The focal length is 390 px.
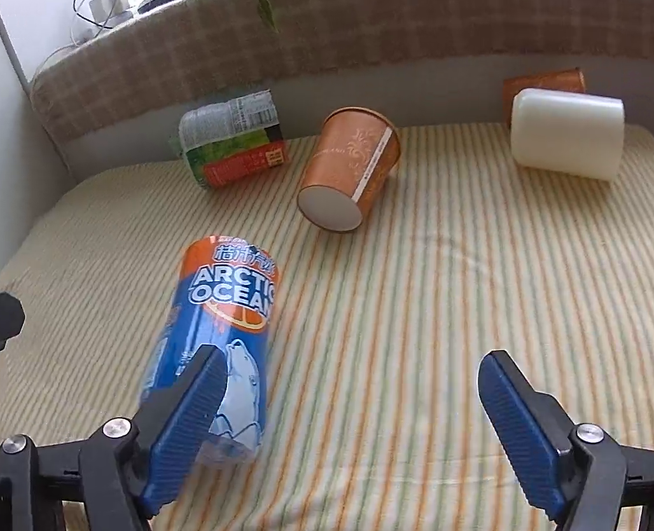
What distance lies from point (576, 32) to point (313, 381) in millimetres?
444

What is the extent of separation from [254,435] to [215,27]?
0.43m

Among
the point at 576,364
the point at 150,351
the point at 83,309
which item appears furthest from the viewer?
the point at 83,309

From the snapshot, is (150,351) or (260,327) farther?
(150,351)

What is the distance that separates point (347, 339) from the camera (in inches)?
9.48

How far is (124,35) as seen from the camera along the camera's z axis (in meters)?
0.41

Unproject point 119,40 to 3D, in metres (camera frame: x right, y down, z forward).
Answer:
(-0.286, -0.296, 0.410)

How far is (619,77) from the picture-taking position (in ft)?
1.10

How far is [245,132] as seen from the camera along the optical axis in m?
0.35

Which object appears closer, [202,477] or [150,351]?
[202,477]

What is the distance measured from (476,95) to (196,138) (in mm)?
316

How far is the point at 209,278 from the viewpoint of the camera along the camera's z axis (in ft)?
0.70

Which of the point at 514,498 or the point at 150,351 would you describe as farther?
the point at 150,351

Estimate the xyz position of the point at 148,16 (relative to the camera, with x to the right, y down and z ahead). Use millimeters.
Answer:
(-233, -311, 388)

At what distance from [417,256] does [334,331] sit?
8.1 centimetres

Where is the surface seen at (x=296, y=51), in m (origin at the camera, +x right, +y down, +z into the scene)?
(-0.038, -0.246, 0.404)

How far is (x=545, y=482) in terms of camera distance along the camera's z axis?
6.1cm

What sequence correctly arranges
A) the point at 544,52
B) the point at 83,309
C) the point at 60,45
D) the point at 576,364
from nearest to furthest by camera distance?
the point at 576,364, the point at 83,309, the point at 544,52, the point at 60,45

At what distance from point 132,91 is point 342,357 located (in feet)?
1.56

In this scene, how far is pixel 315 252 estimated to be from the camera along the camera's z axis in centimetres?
30.1

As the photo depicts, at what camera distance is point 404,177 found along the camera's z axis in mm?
342

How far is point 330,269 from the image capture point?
0.28 meters

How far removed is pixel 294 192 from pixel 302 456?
241 millimetres
